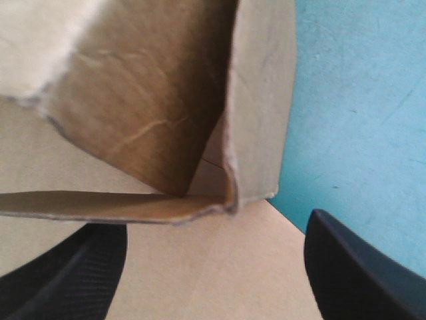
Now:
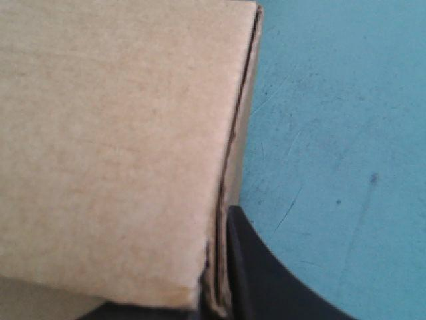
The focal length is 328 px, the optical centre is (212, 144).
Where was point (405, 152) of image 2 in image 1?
out of view
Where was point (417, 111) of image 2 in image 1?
out of view
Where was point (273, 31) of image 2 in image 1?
out of view
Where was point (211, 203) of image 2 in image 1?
moved
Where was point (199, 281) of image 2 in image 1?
on the gripper
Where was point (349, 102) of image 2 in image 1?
out of view
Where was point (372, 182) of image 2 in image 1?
out of view
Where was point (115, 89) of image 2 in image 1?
out of view
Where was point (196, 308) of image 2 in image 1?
on the gripper
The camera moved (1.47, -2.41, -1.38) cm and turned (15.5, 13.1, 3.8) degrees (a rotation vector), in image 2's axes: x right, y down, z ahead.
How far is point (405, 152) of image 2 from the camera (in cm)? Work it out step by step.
In image 1: out of view, so can't triangulate
Estimated depth ~ 28.4 cm
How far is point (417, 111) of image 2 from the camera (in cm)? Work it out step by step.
In image 1: out of view, so can't triangulate
Estimated depth ~ 29.8 cm
